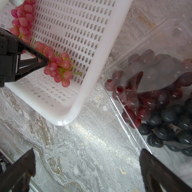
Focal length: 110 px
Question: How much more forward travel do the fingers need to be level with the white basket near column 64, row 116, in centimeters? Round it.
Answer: 6 centimeters.

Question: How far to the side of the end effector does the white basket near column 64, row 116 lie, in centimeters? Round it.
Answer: Left 3 centimeters.

